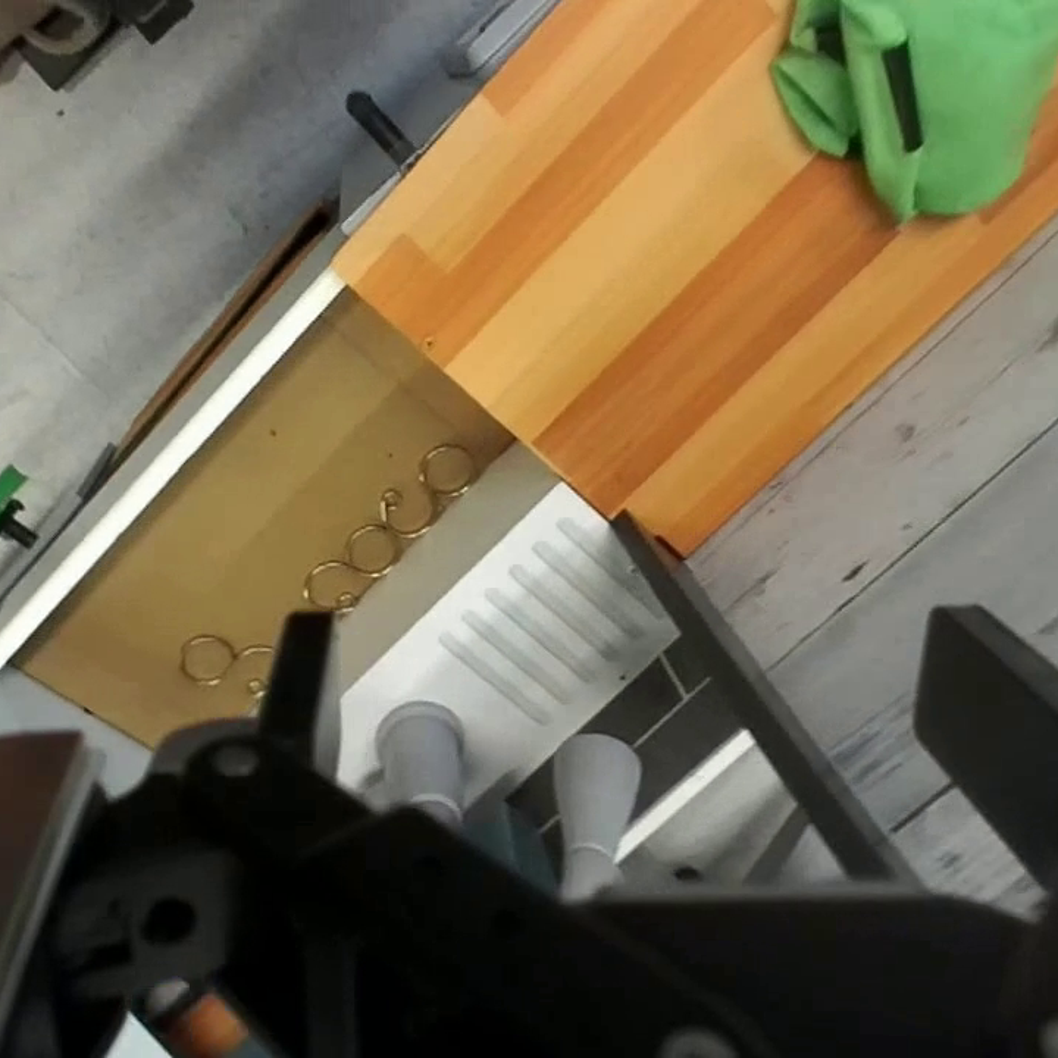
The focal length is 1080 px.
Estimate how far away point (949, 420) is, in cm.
46.6
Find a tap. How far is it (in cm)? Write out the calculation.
Position in the image: (598, 785)
Edges: (559, 816), (631, 816)
Apparent size = 631 − 559 = 72 px
Physical size ≈ 3.7 cm
Distance from the camera = focal length × physical size ÷ apparent size = 1080 × 3.7 ÷ 72 = 55.5 cm
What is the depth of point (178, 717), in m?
0.74
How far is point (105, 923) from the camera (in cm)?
10.9
